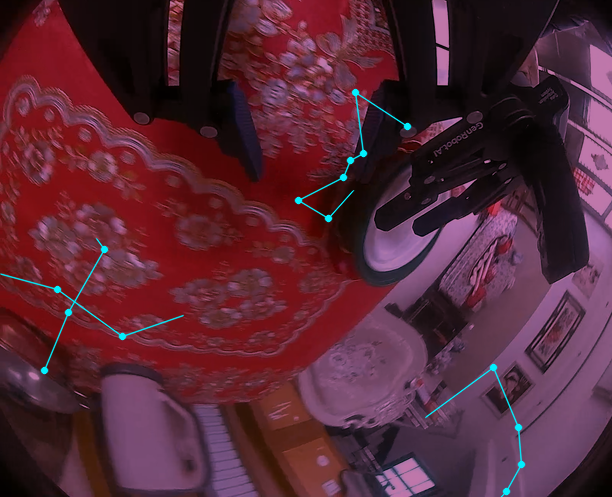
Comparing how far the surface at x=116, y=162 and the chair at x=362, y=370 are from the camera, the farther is the chair at x=362, y=370.
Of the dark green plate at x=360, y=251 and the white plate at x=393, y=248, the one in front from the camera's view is the dark green plate.
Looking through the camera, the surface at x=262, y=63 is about 15 cm away.
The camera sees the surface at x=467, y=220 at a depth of 244 cm.
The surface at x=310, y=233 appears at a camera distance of 30 cm.
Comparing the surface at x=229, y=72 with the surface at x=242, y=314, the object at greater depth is the surface at x=242, y=314.
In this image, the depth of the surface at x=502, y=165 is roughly 11 cm.
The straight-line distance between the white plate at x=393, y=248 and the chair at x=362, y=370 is 67 cm.
